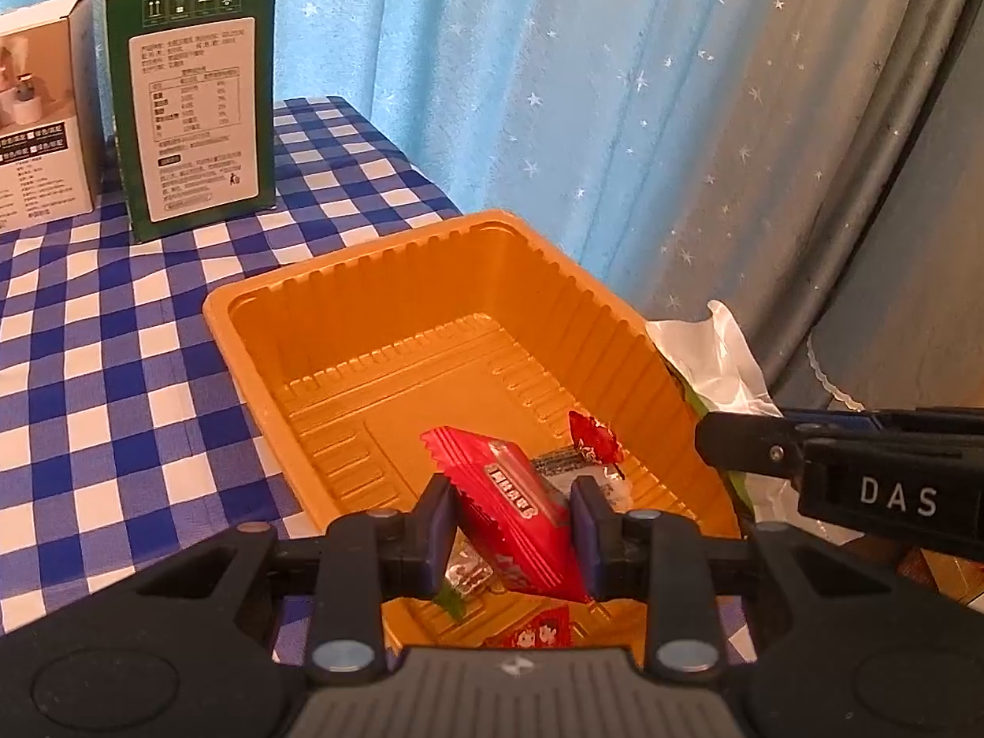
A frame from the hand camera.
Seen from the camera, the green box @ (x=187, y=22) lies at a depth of 12.0 in.
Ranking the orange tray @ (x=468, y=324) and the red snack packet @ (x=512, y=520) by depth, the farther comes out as the orange tray.
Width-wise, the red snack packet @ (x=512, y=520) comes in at 0.9 in.
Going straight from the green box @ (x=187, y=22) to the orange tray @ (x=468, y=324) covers 11.4 in.
